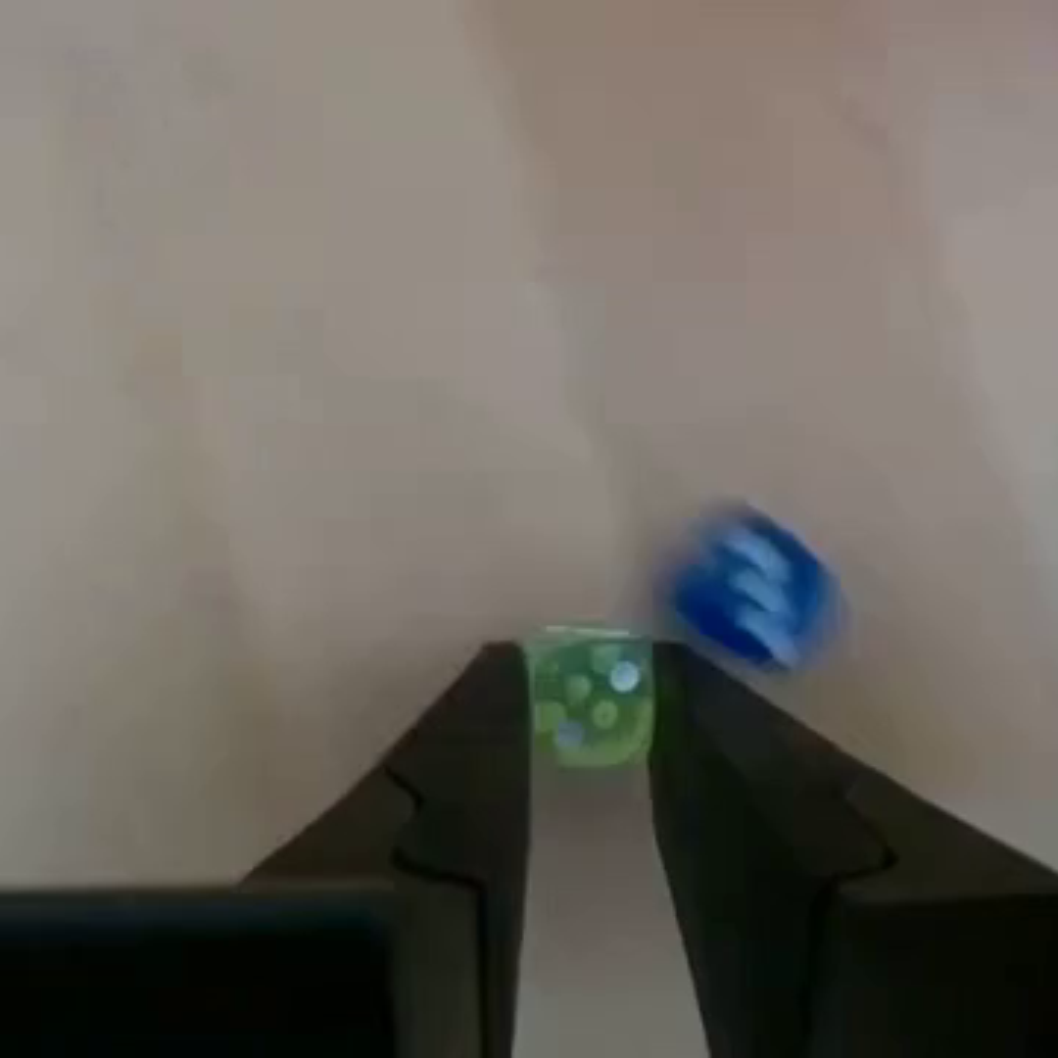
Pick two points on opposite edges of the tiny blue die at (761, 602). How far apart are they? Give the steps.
True span ≈ 2.0 cm
Edge pixels: (680, 547), (824, 644)
Span in pixels = √((824 − 680)² + (644 − 547)²) = 174 px
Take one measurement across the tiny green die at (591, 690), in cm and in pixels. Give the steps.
True span ≈ 1.5 cm
Edge pixels: (587, 631), (597, 769)
Span in pixels = √((597 − 587)² + (769 − 631)²) = 138 px
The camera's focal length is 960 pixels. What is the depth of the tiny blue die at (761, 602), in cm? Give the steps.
Depth = focal length × true span / span in pixels = 960 × 2.0 / 174 = 11.0 cm
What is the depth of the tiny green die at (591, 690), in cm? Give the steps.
Depth = focal length × true span / span in pixels = 960 × 1.5 / 138 = 10.4 cm
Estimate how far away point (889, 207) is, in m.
0.117
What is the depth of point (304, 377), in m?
0.113
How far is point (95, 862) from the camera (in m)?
0.111
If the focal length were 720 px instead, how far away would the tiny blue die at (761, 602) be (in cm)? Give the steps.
Depth = focal length × true span / span in pixels = 720 × 2.0 / 174 = 8.3 cm
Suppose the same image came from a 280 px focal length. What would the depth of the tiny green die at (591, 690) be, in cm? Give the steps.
Depth = focal length × true span / span in pixels = 280 × 1.5 / 138 = 3.0 cm
